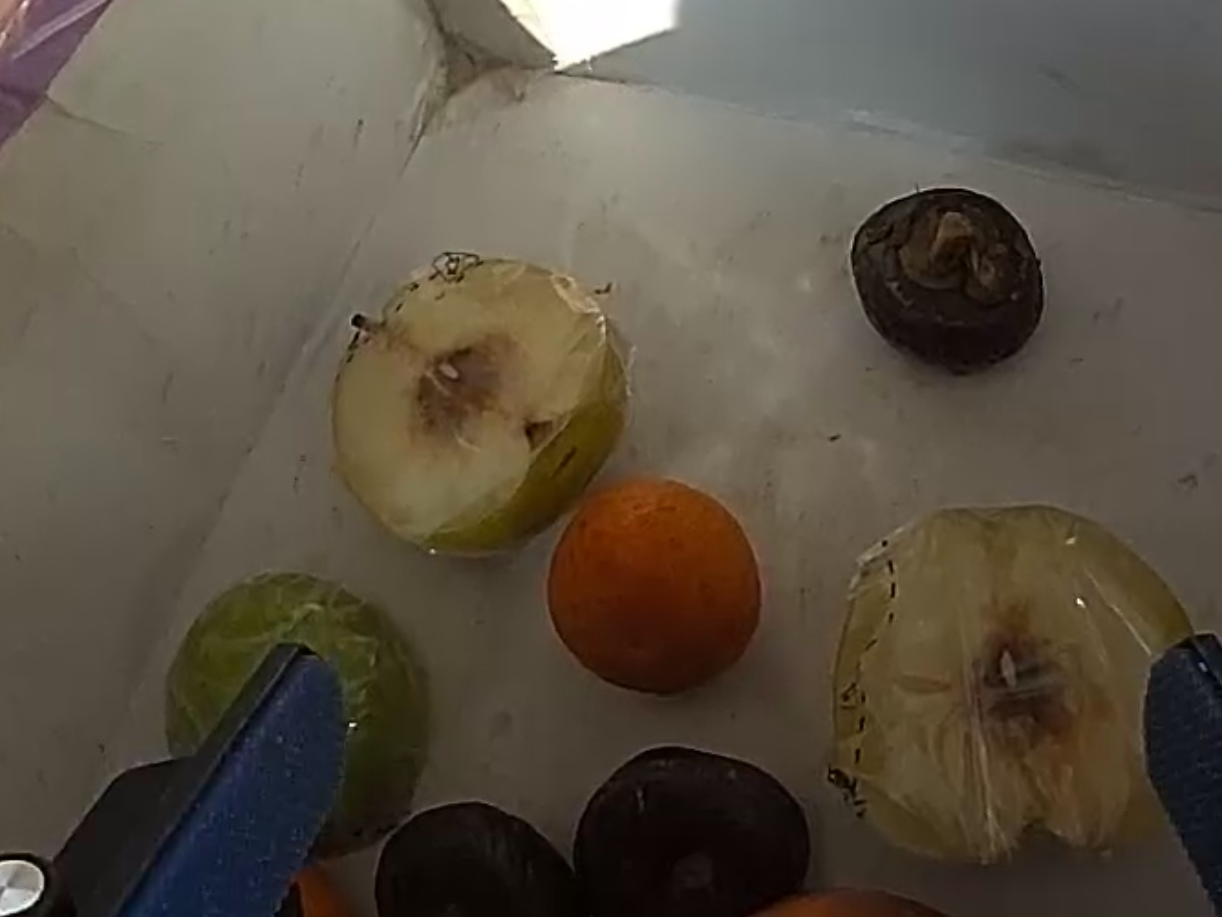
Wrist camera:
1. Pulling a blind down over this picture from the top, which disappears first: the orange at pixel column 653, row 577 or the dark fruit at pixel column 685, row 841?
the orange
2. Sorting by position in the frame with the lowest in the image listed first, which of the orange at pixel column 653, row 577 or the dark fruit at pixel column 685, row 841 comes first?
the dark fruit
